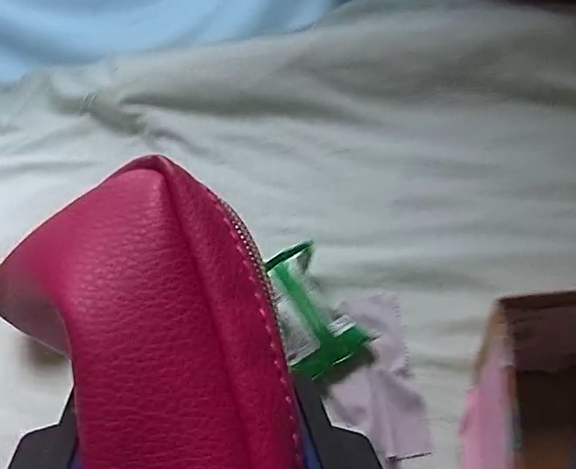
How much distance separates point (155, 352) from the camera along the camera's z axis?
8.5cm

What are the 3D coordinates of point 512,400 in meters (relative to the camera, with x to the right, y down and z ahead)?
(0.128, 0.089, 0.272)

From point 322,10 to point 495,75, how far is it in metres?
0.46

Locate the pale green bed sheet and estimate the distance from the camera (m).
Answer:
(496, 141), 0.519 m

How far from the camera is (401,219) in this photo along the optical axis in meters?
0.48

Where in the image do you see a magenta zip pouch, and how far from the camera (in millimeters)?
(181, 405), 84 millimeters

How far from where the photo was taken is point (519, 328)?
1.058ft

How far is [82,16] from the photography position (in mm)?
887

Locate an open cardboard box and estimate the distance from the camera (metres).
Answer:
[540, 405], 0.350 metres

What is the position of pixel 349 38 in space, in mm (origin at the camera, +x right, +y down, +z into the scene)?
(76, -222, 588)

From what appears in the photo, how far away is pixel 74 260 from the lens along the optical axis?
0.09 m

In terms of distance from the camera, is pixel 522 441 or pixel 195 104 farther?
pixel 195 104

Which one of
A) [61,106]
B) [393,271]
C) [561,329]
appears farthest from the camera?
[61,106]

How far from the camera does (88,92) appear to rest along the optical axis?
2.073 ft

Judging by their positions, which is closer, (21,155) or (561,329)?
(561,329)

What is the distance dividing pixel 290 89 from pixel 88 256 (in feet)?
1.69

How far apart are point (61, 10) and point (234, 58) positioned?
0.49m

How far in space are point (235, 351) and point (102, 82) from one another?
0.62 m

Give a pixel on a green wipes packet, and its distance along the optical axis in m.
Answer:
(312, 321), 0.391 m

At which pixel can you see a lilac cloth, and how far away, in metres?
(382, 387), 0.384 metres

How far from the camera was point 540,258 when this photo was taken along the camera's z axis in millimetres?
436

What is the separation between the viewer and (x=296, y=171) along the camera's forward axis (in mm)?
537
